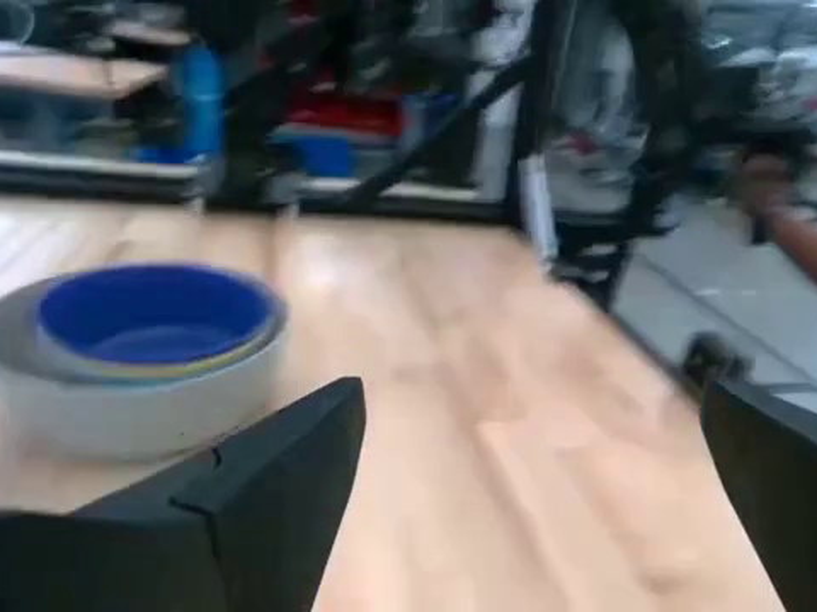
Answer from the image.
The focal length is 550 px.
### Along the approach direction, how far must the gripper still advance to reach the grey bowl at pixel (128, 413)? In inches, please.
5.5 in

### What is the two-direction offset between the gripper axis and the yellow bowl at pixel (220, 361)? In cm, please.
15.8 cm left, 7.4 cm down

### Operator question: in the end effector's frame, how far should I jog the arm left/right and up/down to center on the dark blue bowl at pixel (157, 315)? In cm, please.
23.6 cm left, 7.4 cm down

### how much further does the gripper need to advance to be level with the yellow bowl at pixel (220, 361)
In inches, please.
7.0 in

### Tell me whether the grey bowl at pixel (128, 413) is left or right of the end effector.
left

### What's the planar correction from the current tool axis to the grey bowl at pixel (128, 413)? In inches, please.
7.5 in left, 3.4 in down

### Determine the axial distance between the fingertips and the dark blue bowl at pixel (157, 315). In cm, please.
25.1 cm

